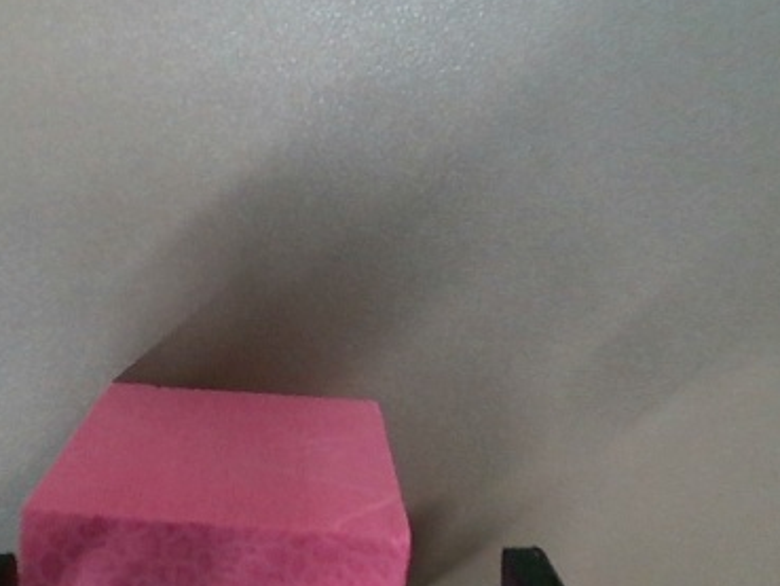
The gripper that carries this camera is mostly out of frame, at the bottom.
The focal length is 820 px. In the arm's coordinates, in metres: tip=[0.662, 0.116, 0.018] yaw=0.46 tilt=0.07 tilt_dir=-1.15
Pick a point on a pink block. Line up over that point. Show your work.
Pink block: at (216, 540)
Going straight down, the gripper lands at: (263, 561)
Offset right in the picture: about -0.004 m
Offset up in the picture: about 0.025 m
Picture right, in the arm's axes = (cos(yaw), sin(yaw)) = (cos(0.46), sin(0.46)) = (0.896, 0.444)
Picture up, in the arm's axes = (-sin(yaw), cos(yaw)) = (-0.444, 0.896)
Move = offset right * picture right + offset up * picture up = -0.004 * (0.896, 0.444) + 0.025 * (-0.444, 0.896) = (-0.015, 0.021) m
Goal = tip + move = (0.662, 0.116) + (-0.015, 0.021) = (0.647, 0.137) m
Length of the move = sqrt((-0.015)^2 + 0.021^2) = 0.026 m
Lined up before moving (within 0.02 m)? 0.026 >= 0.02, so no
